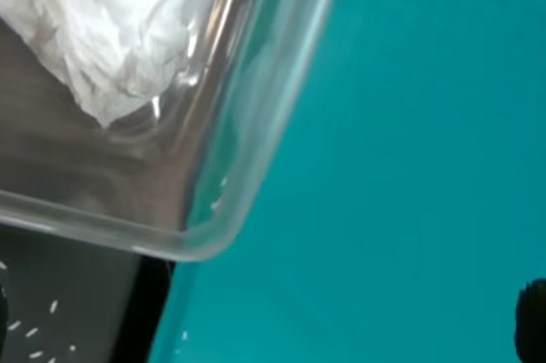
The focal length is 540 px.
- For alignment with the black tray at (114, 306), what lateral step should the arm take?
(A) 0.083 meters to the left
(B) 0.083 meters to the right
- A
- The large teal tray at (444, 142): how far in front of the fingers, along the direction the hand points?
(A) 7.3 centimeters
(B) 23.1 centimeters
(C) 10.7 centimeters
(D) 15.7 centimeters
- B
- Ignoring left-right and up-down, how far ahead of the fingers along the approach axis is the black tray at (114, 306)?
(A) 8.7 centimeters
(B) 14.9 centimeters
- B
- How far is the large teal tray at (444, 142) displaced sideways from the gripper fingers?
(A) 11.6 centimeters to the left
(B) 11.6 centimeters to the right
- B
